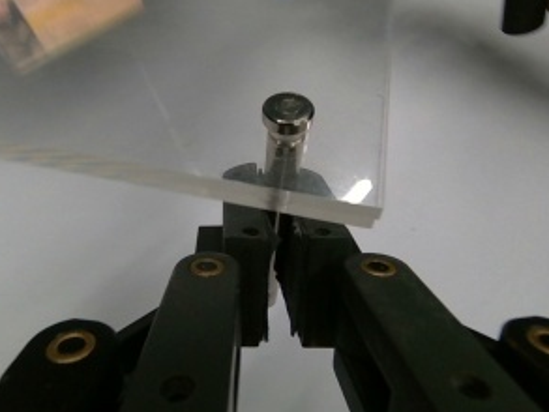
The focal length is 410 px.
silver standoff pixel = (x=287, y=122)
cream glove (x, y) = not in this picture
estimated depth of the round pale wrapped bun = not visible
